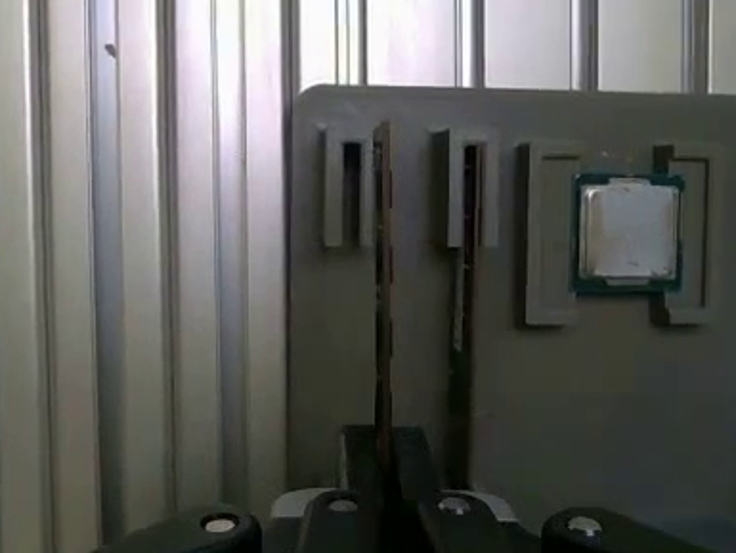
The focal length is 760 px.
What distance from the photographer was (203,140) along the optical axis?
9.28 inches

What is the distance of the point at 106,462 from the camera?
24.5 cm

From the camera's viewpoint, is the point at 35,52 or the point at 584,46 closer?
the point at 35,52

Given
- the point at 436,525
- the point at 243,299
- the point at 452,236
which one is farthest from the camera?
the point at 243,299

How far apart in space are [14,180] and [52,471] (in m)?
0.094

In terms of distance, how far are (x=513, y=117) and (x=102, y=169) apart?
0.132 meters

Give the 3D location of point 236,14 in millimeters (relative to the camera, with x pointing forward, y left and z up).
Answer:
(233, 42, 83)

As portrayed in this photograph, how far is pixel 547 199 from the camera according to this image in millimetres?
237

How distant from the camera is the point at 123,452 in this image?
9.64 inches

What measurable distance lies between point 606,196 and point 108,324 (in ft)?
0.531

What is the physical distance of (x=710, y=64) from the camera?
25.4cm

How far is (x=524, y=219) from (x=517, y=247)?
0.037 ft

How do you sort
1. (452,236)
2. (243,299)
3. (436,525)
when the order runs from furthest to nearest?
(243,299), (452,236), (436,525)

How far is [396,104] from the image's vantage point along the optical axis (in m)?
0.236

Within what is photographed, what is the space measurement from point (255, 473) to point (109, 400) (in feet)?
0.172

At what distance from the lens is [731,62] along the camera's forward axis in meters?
0.256

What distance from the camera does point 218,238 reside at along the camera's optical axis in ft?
0.787

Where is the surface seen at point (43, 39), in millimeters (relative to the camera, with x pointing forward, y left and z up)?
(226, 102, 74)

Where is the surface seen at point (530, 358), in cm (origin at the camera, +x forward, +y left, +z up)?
(25.2, -5.3, -2.6)

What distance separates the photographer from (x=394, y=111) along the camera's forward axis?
23.6 cm

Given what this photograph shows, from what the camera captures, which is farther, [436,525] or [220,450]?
[220,450]

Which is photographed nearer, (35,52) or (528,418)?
(35,52)

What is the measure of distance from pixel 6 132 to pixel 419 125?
130mm
